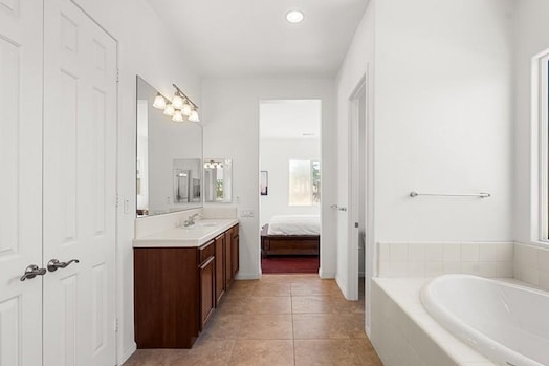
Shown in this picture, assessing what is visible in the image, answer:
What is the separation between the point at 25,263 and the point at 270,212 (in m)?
6.68

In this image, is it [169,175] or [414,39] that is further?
[169,175]

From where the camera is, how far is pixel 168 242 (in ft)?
7.34

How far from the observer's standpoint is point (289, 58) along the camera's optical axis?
344cm

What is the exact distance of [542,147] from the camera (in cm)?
205

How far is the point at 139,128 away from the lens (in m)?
2.38

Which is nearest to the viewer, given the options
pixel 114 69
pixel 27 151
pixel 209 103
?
pixel 27 151

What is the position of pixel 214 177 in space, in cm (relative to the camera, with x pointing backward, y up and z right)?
(-407, 7, -80)

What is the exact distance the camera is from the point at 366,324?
96.7 inches

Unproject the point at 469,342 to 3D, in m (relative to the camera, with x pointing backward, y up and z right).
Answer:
(-1.20, -0.67, 0.82)

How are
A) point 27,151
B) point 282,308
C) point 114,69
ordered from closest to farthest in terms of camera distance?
1. point 27,151
2. point 114,69
3. point 282,308

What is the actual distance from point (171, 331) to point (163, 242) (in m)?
0.68

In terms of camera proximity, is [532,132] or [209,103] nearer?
[532,132]

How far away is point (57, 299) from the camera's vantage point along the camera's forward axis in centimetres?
152

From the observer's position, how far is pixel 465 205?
86.3 inches

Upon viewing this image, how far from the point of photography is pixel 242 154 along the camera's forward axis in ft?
13.4

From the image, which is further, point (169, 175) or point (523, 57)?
point (169, 175)

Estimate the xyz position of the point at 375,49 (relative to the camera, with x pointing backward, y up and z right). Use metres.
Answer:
(-2.23, 0.99, 0.76)

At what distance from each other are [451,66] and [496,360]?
1985 millimetres

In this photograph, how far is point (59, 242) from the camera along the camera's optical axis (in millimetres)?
1537

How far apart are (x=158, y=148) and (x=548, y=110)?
3.04 metres

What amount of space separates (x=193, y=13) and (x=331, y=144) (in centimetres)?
219

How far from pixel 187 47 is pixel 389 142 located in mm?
2350
